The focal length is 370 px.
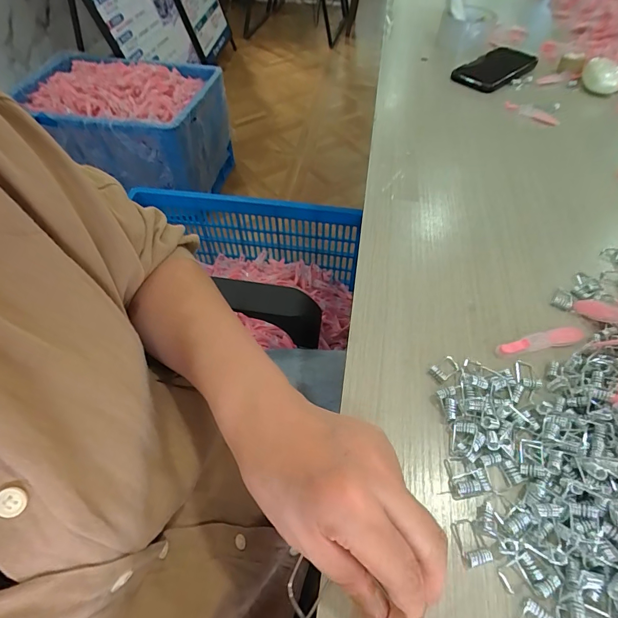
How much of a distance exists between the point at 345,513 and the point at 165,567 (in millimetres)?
163

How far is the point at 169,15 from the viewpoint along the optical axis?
4.750ft

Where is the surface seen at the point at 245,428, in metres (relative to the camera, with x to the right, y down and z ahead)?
(-0.036, 0.068, 0.212)

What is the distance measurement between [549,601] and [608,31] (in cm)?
102.9

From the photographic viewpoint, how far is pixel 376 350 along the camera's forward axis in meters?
0.31

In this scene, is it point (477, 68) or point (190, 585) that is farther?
point (477, 68)

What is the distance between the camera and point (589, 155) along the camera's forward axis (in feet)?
1.97

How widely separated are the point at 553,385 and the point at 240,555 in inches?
10.79

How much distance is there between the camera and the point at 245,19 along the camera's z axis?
67.85 inches

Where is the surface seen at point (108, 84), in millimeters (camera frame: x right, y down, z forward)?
(-601, -675, 1123)

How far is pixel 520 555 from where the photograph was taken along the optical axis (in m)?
0.22

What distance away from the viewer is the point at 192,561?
0.26m

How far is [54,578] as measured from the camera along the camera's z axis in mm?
154

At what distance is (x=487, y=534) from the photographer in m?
0.23

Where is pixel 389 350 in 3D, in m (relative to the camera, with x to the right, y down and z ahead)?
(0.066, 0.034, 0.305)

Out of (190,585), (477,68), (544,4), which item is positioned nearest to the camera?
(190,585)

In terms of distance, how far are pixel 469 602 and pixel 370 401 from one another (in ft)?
0.42

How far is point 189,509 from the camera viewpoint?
0.946ft

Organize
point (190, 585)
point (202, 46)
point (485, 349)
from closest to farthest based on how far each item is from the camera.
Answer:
1. point (190, 585)
2. point (485, 349)
3. point (202, 46)

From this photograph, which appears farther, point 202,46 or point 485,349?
point 202,46

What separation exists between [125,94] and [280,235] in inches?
26.85

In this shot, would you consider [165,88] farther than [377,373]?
Yes

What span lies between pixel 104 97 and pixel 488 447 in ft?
4.39
